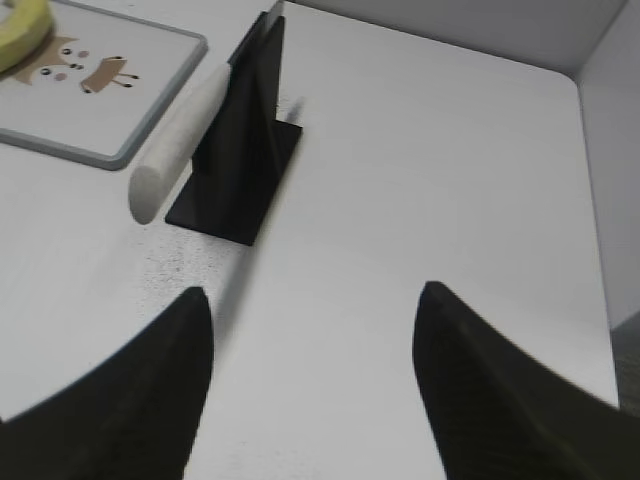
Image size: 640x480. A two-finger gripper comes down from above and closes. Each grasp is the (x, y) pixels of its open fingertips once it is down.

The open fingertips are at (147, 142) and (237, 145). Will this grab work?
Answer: Yes

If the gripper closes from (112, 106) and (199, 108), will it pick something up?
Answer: No

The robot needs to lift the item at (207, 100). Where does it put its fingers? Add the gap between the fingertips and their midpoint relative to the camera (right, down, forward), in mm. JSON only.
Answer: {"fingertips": [[170, 108], [249, 133]], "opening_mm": 56, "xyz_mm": [-75, -67, 330]}

